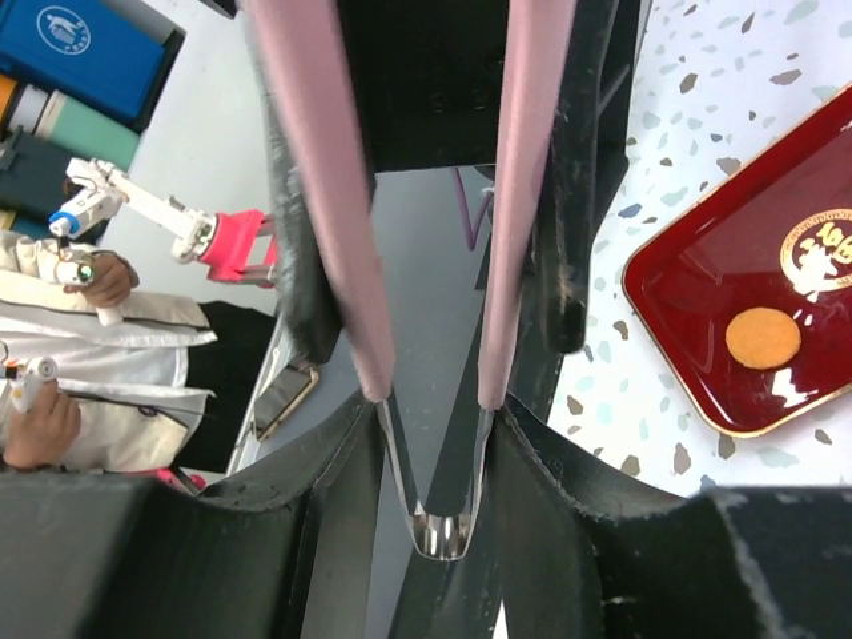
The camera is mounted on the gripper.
After giving the photo a quarter turn to the left, is the gripper above or below the orange cookie?
below
Where, left or right, would the orange cookie be in a top-bottom flipped copy of the picture?
right
Which side of the image centre is crowded by the tray at x=726, y=260, left or right?
right
